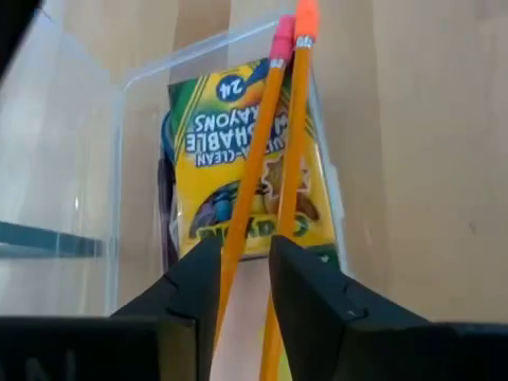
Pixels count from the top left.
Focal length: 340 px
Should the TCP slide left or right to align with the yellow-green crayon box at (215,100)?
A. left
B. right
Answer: A
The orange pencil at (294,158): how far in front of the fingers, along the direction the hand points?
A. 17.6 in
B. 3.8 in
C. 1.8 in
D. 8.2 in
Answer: C
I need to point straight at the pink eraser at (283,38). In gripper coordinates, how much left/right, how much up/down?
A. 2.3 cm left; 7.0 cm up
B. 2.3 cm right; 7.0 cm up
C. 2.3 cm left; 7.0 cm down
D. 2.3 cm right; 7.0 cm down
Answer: B
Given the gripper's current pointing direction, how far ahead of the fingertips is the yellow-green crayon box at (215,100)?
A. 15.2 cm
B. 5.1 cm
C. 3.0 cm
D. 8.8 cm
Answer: D
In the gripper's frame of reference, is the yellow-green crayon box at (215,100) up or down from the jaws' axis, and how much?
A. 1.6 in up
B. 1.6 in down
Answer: A
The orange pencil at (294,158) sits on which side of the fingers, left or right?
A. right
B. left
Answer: A
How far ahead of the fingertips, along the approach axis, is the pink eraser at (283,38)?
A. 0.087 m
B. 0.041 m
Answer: A
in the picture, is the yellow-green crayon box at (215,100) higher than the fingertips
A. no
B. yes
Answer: B
